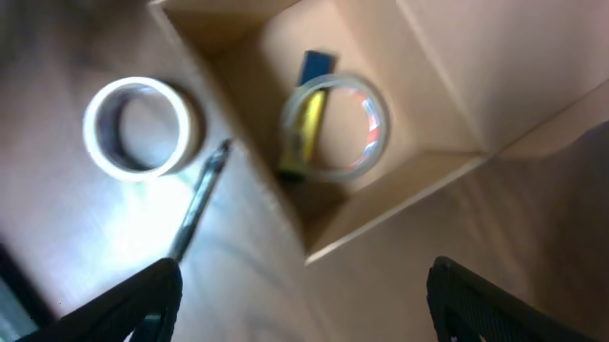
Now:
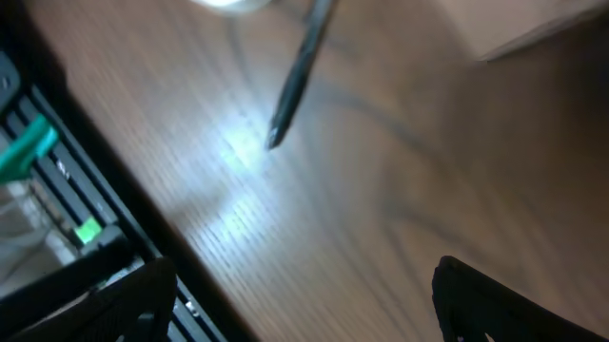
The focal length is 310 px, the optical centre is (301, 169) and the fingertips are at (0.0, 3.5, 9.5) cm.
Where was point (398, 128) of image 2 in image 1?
[259, 266]
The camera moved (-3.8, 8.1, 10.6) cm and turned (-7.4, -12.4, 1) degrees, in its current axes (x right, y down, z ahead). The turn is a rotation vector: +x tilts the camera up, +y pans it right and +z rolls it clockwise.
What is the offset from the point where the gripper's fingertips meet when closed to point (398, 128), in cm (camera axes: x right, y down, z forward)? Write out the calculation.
Same point in image 1: (259, 266)
Lens distortion: small
Without the rotation = (259, 266) rotated by (7.4, 12.4, -1) degrees = (328, 223)
Parallax in y = 223 − 128 = 95 px
Pixels from centre = 223 − 169 = 54 px
Depth = (focal length × move down − pixels from centre × move ahead) ÷ parallax = (310 × 8.1 − 54 × 10.6) ÷ 95 = (2511 − 572.4) ÷ 95 = 1938.6 ÷ 95 = 20.4 cm
Right of the camera = (x − centre x) × depth ÷ focal length = (398 − 301) × 20.4 ÷ 310 = 6.4 cm
Down from the camera = (y − centre y) × depth ÷ focal length = (128 − 169) × 20.4 ÷ 310 = -2.7 cm
Offset = (right, down, depth) − fingertips = (6.4, -2.7, 20.4) − (0.0, 3.5, 9.5) = (6.4, -6.2, 10.9) cm
If I closed now, would that point be between the fingertips? no
